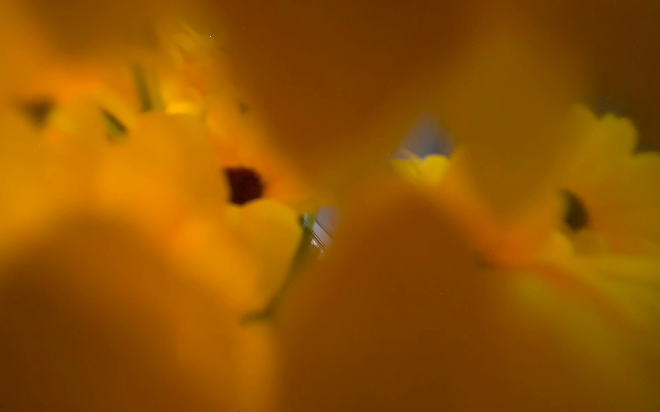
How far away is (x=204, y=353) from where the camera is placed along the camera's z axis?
0.175 feet

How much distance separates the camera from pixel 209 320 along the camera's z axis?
0.06 m

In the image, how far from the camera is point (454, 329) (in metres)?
0.06

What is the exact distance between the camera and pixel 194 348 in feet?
0.26

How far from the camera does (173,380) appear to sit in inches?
2.71

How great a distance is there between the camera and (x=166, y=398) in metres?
0.07

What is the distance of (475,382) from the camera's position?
63 mm

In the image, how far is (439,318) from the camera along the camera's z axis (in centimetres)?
5.9

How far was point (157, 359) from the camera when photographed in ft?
0.17
